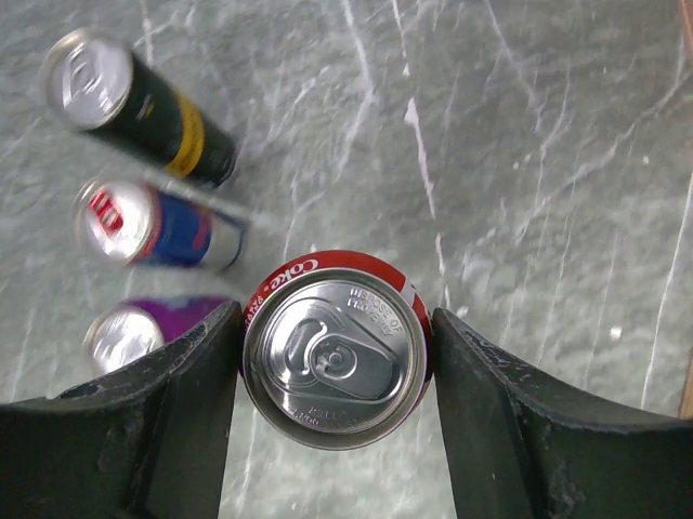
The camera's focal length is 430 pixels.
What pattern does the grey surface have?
It has thin white veins running across it, like marble.

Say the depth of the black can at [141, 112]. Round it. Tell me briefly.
That's 0.23 metres.

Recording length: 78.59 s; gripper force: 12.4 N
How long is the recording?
The recording is 78.59 s long.

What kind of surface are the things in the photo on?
A grey marble-look surface

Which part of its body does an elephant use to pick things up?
An elephant uses its trunk to pick things up.

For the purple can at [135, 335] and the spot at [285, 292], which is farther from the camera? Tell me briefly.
The purple can at [135, 335] is farther.

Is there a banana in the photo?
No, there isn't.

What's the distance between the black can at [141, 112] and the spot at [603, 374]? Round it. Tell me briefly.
Estimated: 0.36 metres.

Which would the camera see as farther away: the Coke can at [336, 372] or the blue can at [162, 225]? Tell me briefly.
That's the blue can.

